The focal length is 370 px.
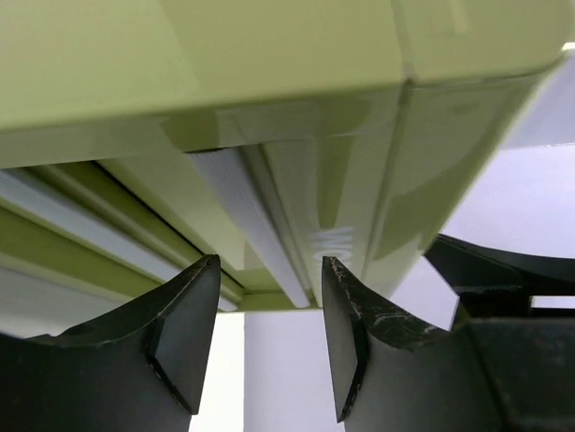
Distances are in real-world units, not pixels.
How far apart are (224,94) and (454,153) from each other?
5.7cm

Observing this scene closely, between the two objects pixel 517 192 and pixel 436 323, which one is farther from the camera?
pixel 517 192

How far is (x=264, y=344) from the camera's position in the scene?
2.182 feet

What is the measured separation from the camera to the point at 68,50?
0.247ft

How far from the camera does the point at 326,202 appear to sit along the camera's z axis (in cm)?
11.5

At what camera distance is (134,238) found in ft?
0.51

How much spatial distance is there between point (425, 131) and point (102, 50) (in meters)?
0.07

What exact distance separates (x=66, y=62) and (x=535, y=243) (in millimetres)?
775

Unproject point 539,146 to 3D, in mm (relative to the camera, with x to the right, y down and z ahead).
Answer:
(478, -132, 696)

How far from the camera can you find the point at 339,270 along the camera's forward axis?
0.400 ft

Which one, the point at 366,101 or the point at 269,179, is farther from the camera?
the point at 269,179

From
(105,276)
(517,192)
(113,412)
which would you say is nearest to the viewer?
(113,412)

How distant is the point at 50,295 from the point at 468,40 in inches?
9.08

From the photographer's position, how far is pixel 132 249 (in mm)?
158

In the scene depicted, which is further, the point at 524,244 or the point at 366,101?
the point at 524,244

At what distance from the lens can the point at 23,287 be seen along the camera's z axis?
0.612 ft

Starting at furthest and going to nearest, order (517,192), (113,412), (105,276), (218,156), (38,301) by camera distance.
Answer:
(517,192) > (105,276) > (38,301) > (218,156) > (113,412)

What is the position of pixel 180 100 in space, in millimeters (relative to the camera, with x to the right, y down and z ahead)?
(-21, -22, 71)

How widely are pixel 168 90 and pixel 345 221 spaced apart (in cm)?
7.7

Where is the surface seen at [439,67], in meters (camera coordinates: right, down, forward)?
(0.028, -0.027, 0.067)

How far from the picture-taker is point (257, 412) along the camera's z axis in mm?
623

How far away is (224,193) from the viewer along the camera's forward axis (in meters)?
0.11

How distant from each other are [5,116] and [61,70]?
0.01 m
